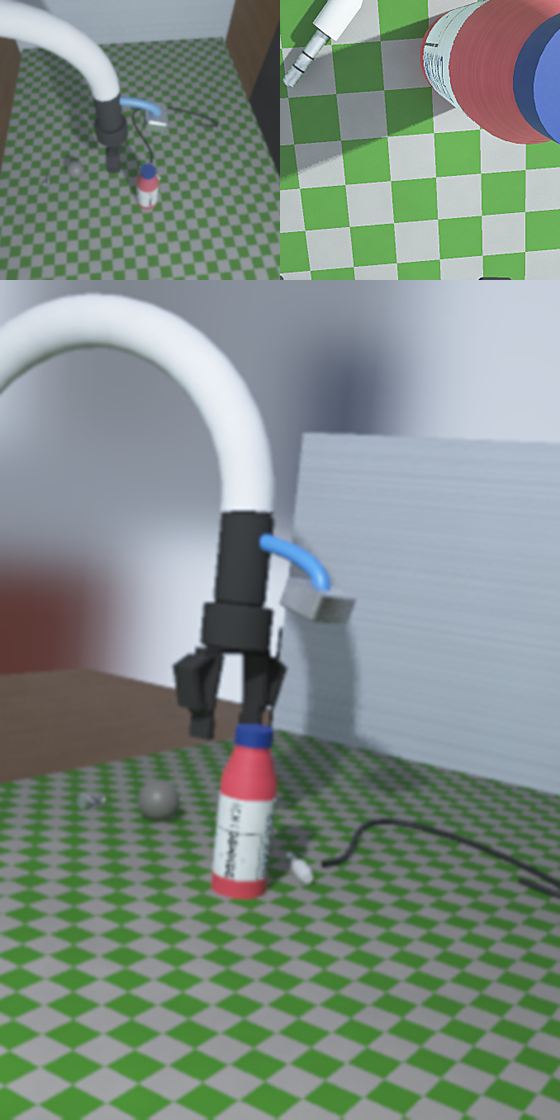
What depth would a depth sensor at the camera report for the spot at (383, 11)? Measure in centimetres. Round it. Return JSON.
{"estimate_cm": 21}
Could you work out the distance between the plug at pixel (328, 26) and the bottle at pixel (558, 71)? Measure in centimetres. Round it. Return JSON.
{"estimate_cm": 13}
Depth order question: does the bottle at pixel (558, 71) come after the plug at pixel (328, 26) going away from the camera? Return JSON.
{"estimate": false}
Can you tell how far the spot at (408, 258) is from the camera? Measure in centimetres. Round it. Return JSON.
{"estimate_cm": 24}
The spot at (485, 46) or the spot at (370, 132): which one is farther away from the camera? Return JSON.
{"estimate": "spot at (370, 132)"}
